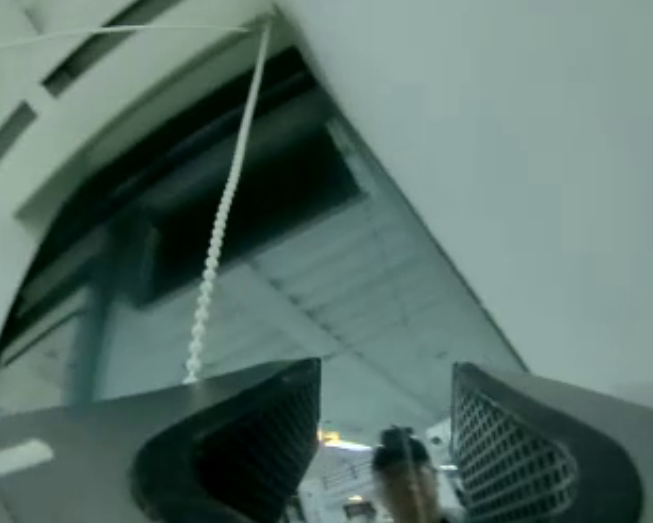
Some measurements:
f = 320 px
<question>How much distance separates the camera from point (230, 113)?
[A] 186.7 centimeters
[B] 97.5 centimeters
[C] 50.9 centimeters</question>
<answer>B</answer>
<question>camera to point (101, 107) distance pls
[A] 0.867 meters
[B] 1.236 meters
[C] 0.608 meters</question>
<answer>A</answer>
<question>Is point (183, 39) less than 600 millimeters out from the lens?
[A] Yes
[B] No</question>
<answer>B</answer>
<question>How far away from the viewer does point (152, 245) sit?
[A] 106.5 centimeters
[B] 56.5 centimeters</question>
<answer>A</answer>
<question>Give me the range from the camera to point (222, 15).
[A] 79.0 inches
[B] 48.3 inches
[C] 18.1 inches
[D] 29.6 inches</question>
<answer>D</answer>
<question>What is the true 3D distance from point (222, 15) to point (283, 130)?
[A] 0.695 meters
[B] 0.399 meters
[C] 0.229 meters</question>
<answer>B</answer>
